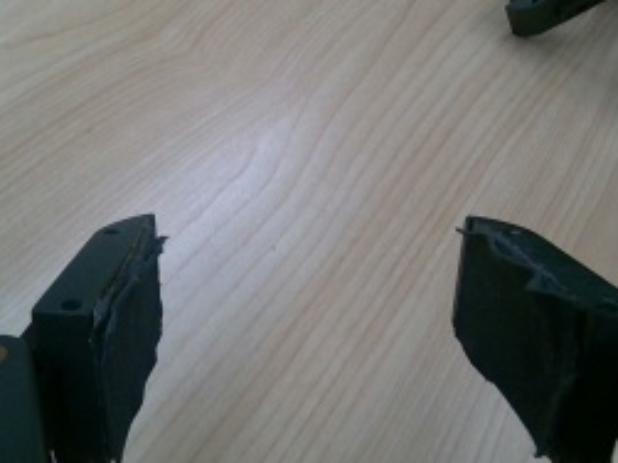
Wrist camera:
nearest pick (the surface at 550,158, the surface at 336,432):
surface at 336,432
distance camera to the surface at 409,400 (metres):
0.175
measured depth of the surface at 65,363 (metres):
0.068
